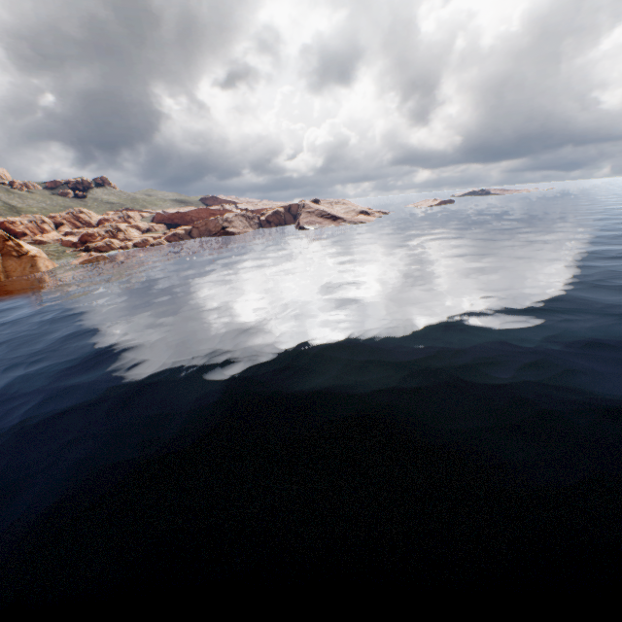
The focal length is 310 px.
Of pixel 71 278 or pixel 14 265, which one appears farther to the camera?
pixel 14 265

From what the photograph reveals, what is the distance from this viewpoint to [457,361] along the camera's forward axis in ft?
77.3

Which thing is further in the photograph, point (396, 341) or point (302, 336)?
point (302, 336)

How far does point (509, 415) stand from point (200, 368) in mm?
22281

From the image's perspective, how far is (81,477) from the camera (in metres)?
16.4

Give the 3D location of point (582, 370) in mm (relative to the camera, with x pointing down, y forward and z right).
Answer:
(4033, 20984, 18329)

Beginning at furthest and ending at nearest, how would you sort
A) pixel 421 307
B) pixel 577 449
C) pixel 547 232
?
pixel 547 232
pixel 421 307
pixel 577 449

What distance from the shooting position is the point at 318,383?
73.7 feet

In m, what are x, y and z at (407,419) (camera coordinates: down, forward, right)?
(6.34, 18.19, 5.66)

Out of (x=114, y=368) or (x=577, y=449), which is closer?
(x=577, y=449)

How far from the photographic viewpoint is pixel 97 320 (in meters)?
40.8

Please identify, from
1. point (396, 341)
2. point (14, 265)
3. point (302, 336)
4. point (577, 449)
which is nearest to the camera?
point (577, 449)

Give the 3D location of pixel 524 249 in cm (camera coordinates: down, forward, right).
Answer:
(-1112, 5606, 3846)

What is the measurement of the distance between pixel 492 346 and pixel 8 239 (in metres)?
106

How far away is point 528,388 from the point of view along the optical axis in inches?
778

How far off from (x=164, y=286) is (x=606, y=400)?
57.8m

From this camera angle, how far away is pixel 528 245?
58.7 meters

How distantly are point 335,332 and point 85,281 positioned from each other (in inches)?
2456

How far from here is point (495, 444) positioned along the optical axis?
1591 cm

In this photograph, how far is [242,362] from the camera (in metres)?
26.5

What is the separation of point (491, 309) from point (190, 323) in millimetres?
33202

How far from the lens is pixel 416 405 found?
63.2 ft

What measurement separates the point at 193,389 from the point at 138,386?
4898mm
